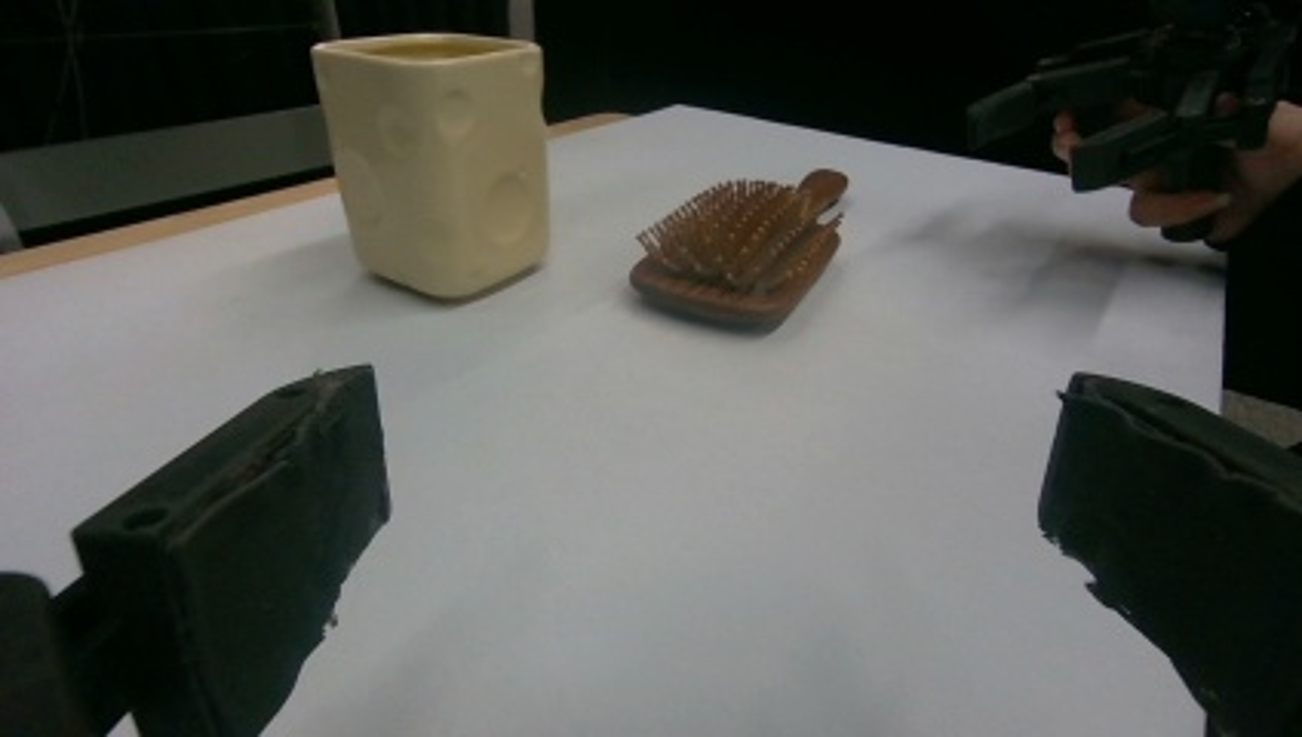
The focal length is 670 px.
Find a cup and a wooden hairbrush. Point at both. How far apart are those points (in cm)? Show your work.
Cup: pixel (431, 96), depth ≈ 27.1 cm
Wooden hairbrush: pixel (729, 268), depth ≈ 30.8 cm
Gap across the image ≈ 14.1 cm
Depth gap = 30.8 - 27.1 = 3.7 cm
Distance = √(gap across the image² + depth gap²) = √(14.1² + 3.7²) = 14.6 cm
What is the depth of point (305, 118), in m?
1.621
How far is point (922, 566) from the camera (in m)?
0.200
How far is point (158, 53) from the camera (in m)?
1.452
